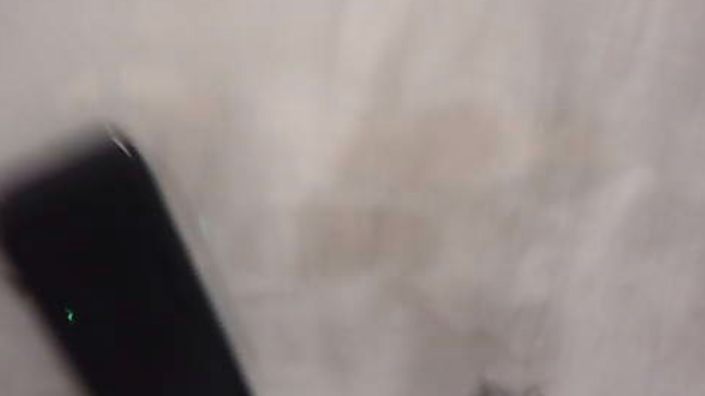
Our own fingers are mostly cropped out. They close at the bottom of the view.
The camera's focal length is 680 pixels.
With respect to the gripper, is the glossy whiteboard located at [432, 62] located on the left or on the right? I'm going with right.
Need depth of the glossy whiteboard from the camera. Maybe 282 millimetres.
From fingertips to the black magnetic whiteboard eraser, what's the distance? Close to 168 millimetres.
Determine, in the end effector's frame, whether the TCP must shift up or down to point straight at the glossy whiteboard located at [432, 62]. It's down.
